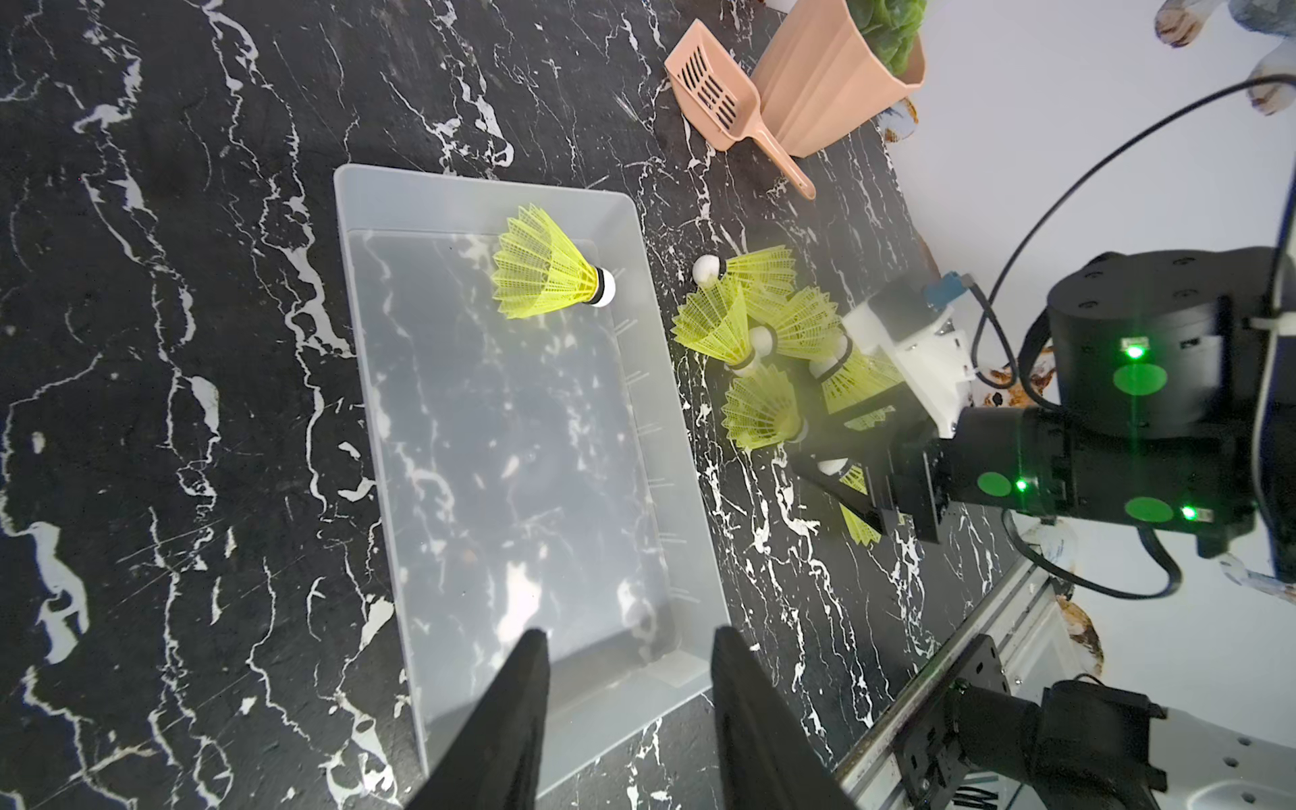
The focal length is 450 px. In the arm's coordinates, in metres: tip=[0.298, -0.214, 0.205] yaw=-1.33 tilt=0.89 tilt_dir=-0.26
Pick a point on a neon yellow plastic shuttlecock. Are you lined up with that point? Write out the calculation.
Neon yellow plastic shuttlecock: at (542, 277)
Where the gripper would land if lowered straight down: (457, 580)
Gap right in the picture ~ 0.023 m
Gap up in the picture ~ 0.161 m
Picture right, in the arm's axes = (cos(yaw), sin(yaw)) = (cos(-1.33), sin(-1.33)) = (0.238, -0.971)
Picture up, in the arm's axes = (-sin(yaw), cos(yaw)) = (0.971, 0.238)
Move = gap right * picture right + gap up * picture up = 0.023 * (0.238, -0.971) + 0.161 * (0.971, 0.238) = (0.162, 0.016) m
New position = tip + move = (0.298, -0.214) + (0.162, 0.016) = (0.460, -0.198) m
Length of the move = sqrt(0.162**2 + 0.016**2) = 0.163 m
Lined up (within 0.02 m)? 0.163 >= 0.02, so no
